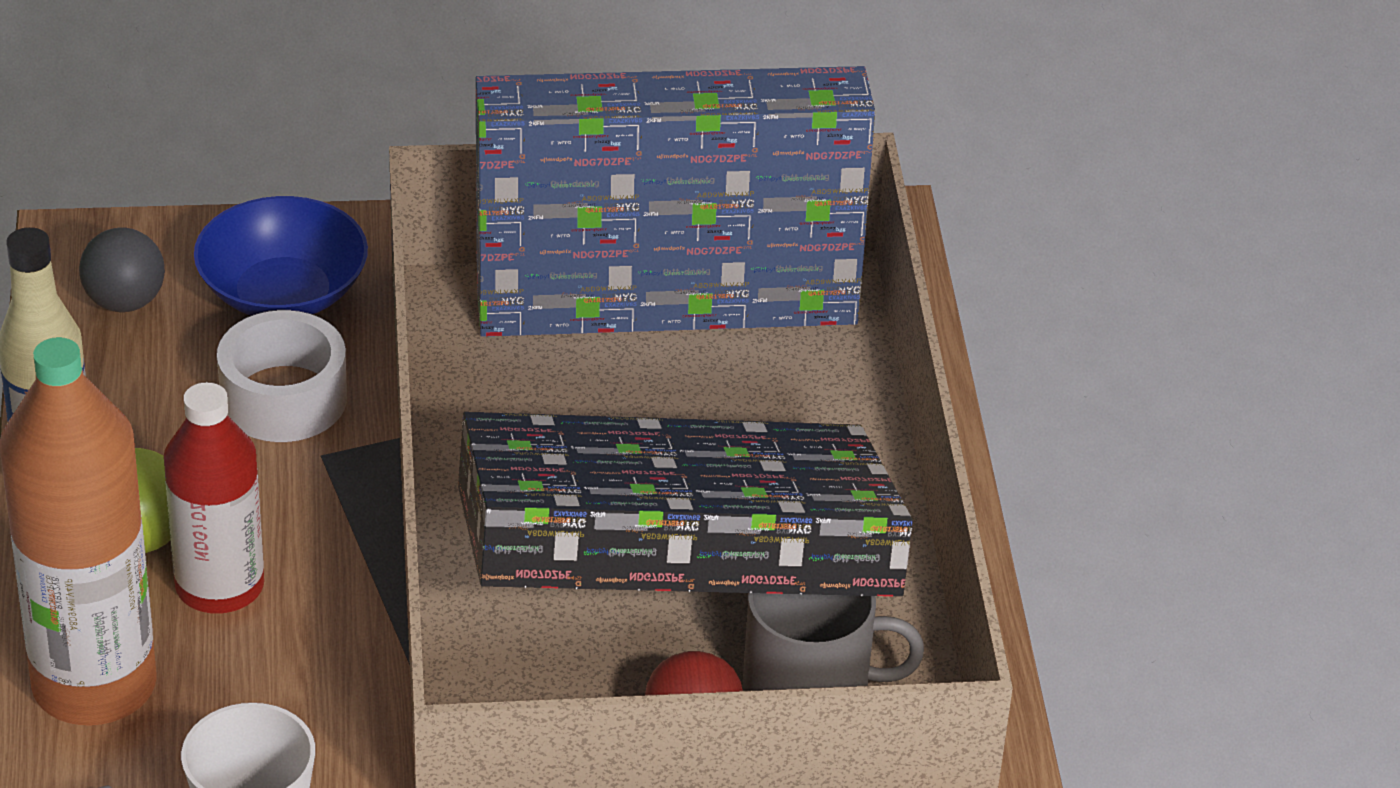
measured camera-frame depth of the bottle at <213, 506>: 2.46 m
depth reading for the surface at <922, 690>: 2.34 m
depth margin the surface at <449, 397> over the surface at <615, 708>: 0.39 m
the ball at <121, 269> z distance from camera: 2.73 m
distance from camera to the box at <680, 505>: 2.38 m
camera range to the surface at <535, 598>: 2.55 m
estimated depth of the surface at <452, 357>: 2.74 m
